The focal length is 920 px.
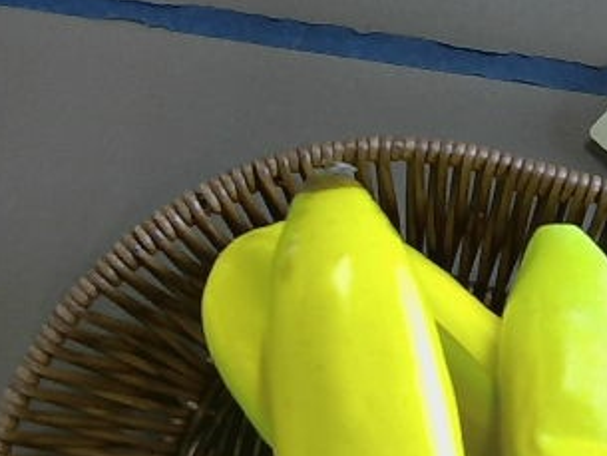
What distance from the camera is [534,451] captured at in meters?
0.188

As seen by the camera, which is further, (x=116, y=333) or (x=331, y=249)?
(x=116, y=333)

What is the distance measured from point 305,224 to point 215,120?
4.52 inches

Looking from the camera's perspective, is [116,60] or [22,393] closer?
[22,393]

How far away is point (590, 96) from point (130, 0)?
15.4 centimetres

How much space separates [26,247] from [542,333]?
6.99 inches

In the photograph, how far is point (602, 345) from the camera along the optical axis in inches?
7.62

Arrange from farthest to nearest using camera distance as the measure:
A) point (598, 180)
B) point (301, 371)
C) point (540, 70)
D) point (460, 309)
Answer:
point (540, 70) > point (598, 180) > point (460, 309) > point (301, 371)

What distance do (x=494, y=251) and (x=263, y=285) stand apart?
79mm

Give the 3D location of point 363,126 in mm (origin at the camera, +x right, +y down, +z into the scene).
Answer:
(20, -33, 300)

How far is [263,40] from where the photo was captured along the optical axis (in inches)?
12.03

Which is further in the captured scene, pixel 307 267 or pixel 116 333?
pixel 116 333

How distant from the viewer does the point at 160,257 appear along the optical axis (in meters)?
0.263

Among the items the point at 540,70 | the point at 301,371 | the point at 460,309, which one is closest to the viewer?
the point at 301,371

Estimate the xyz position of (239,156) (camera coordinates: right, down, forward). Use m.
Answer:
(-0.020, -0.023, 0.302)

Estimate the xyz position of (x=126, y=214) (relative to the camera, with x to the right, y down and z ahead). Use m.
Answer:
(-0.057, -0.004, 0.304)

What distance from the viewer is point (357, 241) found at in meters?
0.194

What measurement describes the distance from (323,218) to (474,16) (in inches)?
5.26

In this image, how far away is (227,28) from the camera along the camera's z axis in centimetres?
30.7

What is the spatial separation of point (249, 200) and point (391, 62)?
0.254 feet

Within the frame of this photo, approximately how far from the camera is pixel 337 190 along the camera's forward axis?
0.663 feet

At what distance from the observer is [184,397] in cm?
28.4

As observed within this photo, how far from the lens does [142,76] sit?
30.8 cm
